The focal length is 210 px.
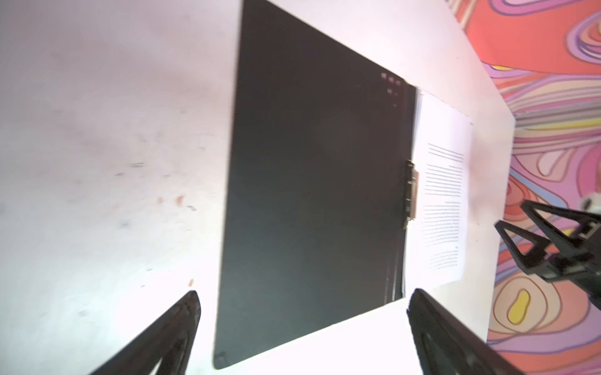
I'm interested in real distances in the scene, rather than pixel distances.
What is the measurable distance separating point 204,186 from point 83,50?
105mm

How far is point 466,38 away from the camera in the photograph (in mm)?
428

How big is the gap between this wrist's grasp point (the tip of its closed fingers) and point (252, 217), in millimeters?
111

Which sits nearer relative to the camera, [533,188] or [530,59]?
[530,59]

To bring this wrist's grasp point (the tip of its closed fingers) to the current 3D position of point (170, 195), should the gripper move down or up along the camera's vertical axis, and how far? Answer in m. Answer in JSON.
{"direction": "up", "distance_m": 0.043}

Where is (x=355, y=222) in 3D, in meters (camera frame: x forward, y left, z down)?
(0.267, -0.067, 0.045)

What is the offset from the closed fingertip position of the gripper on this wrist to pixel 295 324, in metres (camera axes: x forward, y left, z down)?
(0.129, 0.007, 0.089)

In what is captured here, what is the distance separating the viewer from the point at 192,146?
16.4 cm

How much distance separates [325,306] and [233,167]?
182 millimetres

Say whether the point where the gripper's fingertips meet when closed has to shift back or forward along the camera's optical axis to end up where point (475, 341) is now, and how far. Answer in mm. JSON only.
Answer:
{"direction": "back", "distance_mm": 28}

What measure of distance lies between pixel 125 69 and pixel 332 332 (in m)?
0.307

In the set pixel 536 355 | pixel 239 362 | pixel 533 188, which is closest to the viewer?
pixel 239 362

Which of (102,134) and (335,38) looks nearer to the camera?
(102,134)

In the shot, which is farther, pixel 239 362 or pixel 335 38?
pixel 335 38

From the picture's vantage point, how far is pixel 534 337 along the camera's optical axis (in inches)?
21.37

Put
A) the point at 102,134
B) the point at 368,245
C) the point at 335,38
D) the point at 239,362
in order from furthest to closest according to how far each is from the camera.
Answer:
1. the point at 368,245
2. the point at 335,38
3. the point at 239,362
4. the point at 102,134

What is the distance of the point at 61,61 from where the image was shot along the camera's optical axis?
0.125 m

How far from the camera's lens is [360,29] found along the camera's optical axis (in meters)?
0.262

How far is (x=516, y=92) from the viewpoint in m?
0.581

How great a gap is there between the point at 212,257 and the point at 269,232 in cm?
5.2

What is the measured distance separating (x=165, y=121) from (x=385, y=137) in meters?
0.260

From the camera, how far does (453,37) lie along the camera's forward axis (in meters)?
0.399

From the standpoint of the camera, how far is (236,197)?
18.4 cm

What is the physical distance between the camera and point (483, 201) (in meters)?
0.512

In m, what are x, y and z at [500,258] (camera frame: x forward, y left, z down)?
(0.632, -0.595, 0.210)

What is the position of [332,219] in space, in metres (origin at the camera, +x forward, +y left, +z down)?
(0.247, -0.035, 0.039)

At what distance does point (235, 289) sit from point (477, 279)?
599 mm
